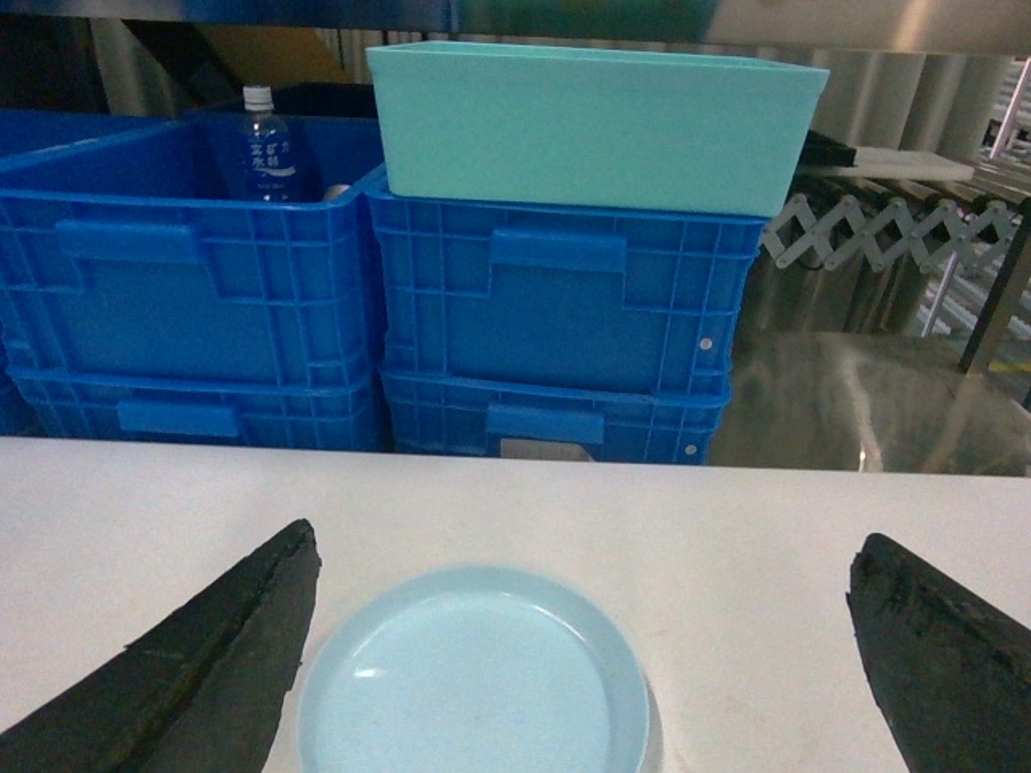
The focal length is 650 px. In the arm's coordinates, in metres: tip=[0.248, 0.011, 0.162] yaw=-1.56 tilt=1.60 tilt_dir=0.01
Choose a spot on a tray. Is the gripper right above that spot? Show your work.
Tray: at (477, 685)
Going straight down, the gripper lands: below the picture
Offset right in the picture ≈ -0.029 m
Offset up in the picture ≈ 0.167 m
Picture right, in the arm's axes = (cos(yaw), sin(yaw)) = (cos(-1.56), sin(-1.56)) = (0.011, -1.000)
Picture up, in the arm's axes = (-sin(yaw), cos(yaw)) = (1.000, 0.011)
Move = offset right × picture right + offset up × picture up = -0.029 × (0.011, -1.000) + 0.167 × (1.000, 0.011) = (0.167, 0.031) m
Target = tip + move = (0.248, 0.011) + (0.167, 0.031) = (0.415, 0.042) m
Length of the move = √(0.167² + 0.031²) = 0.170 m
Lined up (within 0.02 m)? 0.170 ≥ 0.02, so no
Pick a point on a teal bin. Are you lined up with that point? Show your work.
Teal bin: at (587, 128)
Going straight down, the gripper lands: below the picture
Offset right in the picture ≈ 0.031 m
Offset up in the picture ≈ 0.417 m
Picture right, in the arm's axes = (cos(yaw), sin(yaw)) = (cos(-1.56), sin(-1.56)) = (0.011, -1.000)
Picture up, in the arm's axes = (-sin(yaw), cos(yaw)) = (1.000, 0.011)
Move = offset right × picture right + offset up × picture up = 0.031 × (0.011, -1.000) + 0.417 × (1.000, 0.011) = (0.417, -0.026) m
Target = tip + move = (0.248, 0.011) + (0.417, -0.026) = (0.665, -0.015) m
Length of the move = √(0.417² + (-0.026)²) = 0.418 m
Lined up (within 0.02 m)? 0.418 ≥ 0.02, so no
